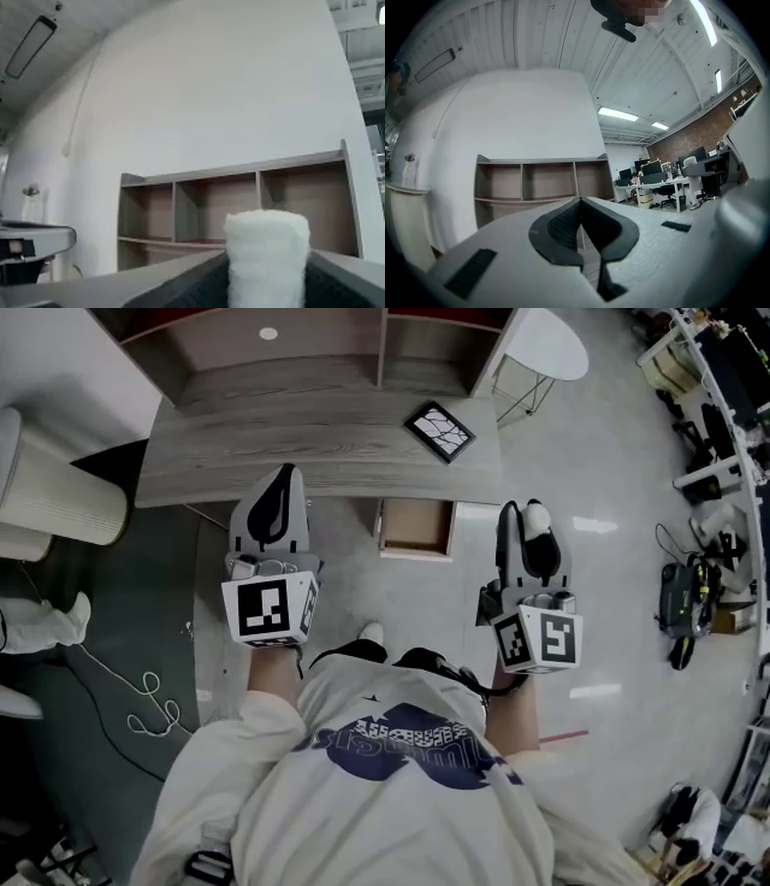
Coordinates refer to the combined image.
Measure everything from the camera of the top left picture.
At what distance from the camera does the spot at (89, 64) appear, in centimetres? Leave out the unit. 197.4
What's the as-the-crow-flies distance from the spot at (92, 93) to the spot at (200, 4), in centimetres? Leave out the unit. 105.5
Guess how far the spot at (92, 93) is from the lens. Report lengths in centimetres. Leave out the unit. 168.6
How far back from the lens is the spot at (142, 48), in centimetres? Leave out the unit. 145.1
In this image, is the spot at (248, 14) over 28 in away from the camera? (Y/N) Y
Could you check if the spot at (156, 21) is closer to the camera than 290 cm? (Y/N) Y
